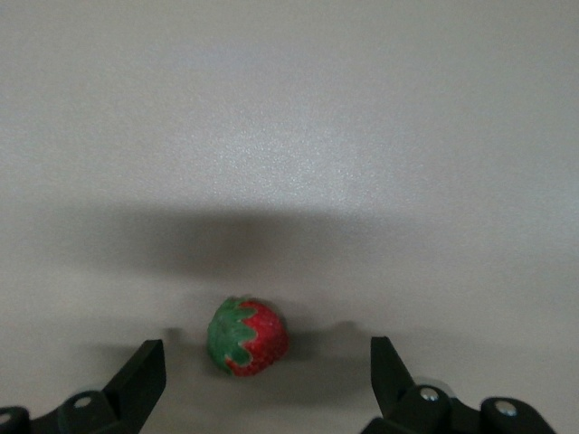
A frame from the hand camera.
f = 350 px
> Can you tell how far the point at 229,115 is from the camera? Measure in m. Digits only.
0.154
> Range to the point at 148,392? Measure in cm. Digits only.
13.3
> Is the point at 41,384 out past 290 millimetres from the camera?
no
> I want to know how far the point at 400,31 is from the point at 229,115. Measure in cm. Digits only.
8.5
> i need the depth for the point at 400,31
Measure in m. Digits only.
0.155
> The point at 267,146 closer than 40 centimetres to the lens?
yes
